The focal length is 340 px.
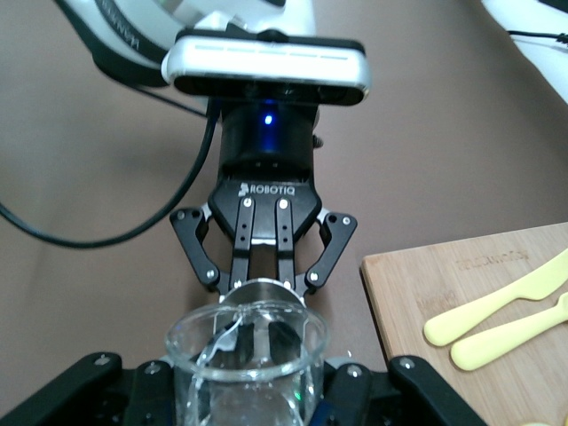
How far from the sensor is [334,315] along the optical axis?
0.318 meters

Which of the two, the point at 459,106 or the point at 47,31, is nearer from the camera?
the point at 459,106

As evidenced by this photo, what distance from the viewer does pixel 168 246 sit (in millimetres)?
368

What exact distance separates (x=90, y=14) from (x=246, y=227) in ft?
0.587

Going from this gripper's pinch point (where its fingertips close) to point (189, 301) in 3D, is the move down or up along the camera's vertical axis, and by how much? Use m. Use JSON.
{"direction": "down", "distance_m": 0.024}

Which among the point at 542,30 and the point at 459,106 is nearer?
the point at 459,106

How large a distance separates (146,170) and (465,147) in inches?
15.70

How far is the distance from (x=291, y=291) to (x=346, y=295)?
15.8cm

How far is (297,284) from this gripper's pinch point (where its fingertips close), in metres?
0.045

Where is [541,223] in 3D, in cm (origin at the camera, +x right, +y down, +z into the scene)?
(27.0, 0.9, 35.9)

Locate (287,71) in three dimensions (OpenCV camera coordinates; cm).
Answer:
(0.1, -7.1, 17.1)

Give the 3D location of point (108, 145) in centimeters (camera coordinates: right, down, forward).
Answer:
(-23.9, -9.3, 45.9)

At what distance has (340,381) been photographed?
10.6cm

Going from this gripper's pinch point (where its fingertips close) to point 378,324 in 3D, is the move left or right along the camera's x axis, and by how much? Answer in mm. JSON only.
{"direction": "right", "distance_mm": 92}

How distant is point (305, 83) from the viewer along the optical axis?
173 millimetres

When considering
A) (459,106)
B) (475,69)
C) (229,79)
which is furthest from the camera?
(475,69)

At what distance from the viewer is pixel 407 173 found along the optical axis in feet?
1.331

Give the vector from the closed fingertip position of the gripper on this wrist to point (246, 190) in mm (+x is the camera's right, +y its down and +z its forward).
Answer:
(-15, -75, 57)

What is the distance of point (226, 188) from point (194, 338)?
0.117 meters

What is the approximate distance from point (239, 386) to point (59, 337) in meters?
0.306

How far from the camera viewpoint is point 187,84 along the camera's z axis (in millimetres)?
174

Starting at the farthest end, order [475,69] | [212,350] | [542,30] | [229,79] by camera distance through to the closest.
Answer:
[542,30] → [475,69] → [229,79] → [212,350]

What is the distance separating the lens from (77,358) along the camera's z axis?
30.8 centimetres

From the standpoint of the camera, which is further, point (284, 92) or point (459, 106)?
point (459, 106)

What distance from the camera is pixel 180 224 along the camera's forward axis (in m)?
0.217

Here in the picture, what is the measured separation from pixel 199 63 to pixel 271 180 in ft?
0.275

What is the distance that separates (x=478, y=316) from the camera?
286 mm
